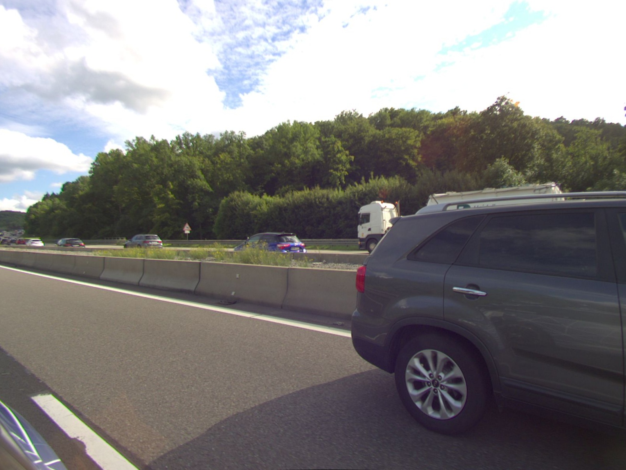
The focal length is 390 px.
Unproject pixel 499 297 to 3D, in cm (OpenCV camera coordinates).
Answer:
(127, 41, 260)

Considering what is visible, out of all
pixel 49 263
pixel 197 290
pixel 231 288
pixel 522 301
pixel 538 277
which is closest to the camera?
pixel 522 301

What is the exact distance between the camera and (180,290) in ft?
36.6

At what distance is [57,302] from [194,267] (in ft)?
11.0

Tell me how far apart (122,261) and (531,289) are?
1451 centimetres

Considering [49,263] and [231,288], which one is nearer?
[231,288]

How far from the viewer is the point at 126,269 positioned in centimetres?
1415

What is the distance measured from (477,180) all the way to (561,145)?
11797 millimetres

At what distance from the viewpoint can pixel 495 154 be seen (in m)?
41.4

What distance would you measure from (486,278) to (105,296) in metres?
11.0

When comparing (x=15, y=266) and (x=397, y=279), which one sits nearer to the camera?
(x=397, y=279)

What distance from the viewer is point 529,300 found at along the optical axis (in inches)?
96.1

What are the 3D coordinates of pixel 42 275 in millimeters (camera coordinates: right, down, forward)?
(-12626, 1823, 18894)

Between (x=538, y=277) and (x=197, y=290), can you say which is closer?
(x=538, y=277)

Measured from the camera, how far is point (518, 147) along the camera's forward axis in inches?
1579

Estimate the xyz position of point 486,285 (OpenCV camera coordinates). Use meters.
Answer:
(1.19, 0.34, 2.63)

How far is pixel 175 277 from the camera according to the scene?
11.6 meters

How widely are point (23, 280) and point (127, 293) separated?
835 cm

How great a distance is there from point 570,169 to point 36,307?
45.8 m

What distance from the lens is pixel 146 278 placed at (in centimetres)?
1287

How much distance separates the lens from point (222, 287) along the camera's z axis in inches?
390

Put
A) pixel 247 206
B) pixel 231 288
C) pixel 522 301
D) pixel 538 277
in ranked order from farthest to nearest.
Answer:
pixel 247 206, pixel 231 288, pixel 538 277, pixel 522 301

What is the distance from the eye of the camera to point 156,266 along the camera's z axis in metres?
12.5
